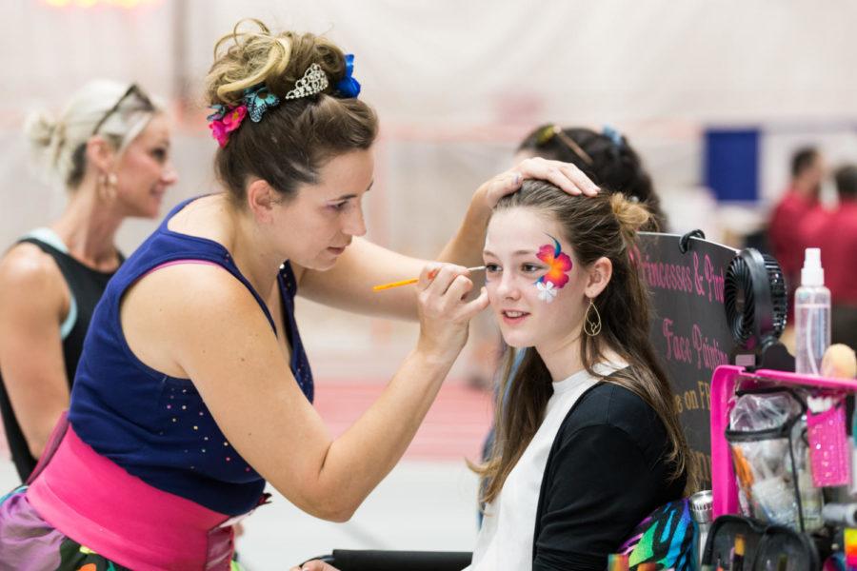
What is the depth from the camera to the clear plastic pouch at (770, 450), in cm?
285.9
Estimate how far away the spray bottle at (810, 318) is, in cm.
288.2
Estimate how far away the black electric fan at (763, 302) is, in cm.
289.1
